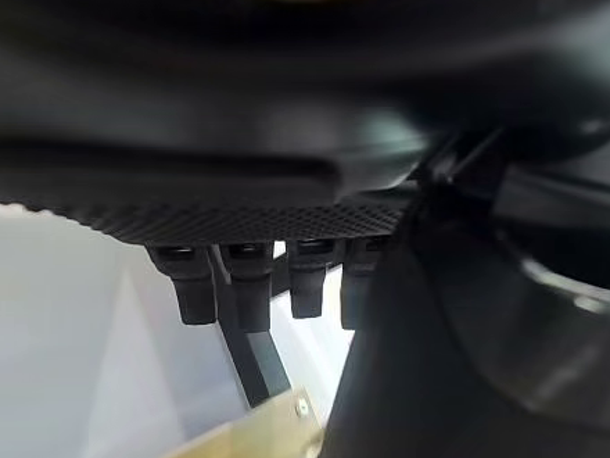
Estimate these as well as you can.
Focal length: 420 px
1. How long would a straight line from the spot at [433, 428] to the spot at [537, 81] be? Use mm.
~48 mm
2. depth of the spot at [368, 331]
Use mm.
~72 mm
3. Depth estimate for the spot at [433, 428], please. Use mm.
~61 mm
